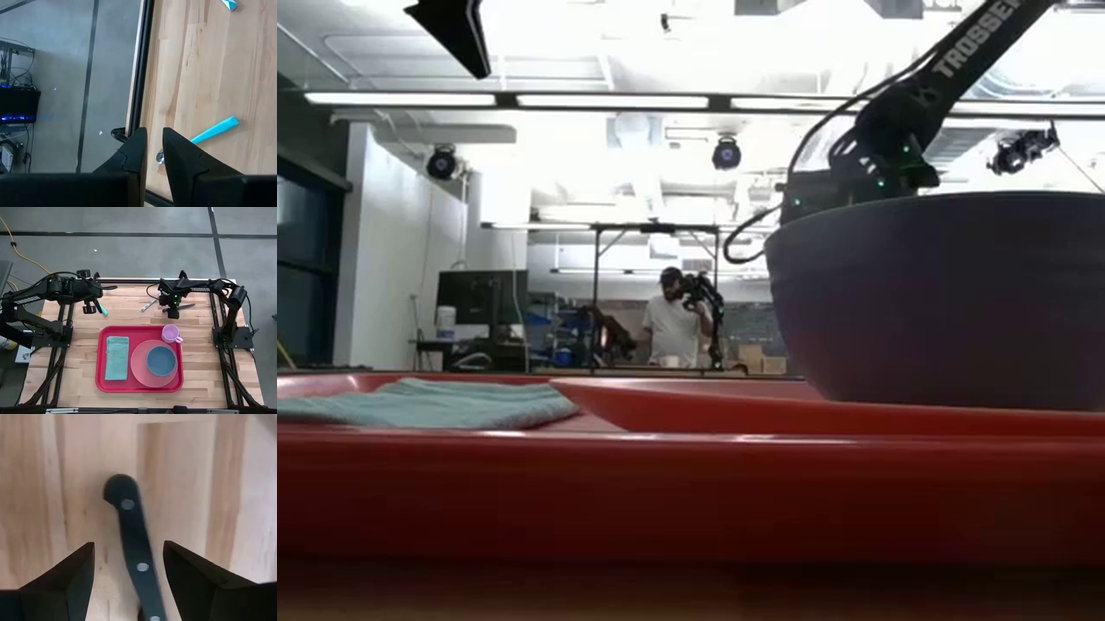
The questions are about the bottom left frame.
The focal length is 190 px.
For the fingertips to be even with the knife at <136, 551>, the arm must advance 0.8 centimeters.
